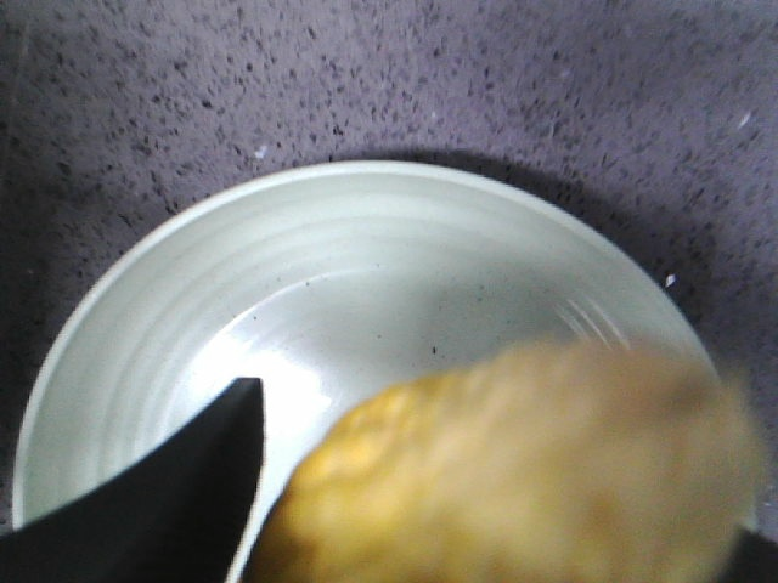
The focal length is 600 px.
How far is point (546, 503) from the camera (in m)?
0.077
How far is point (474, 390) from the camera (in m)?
0.113
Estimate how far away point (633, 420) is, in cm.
8.2
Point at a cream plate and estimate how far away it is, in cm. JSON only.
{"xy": [333, 282], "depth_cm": 17.8}
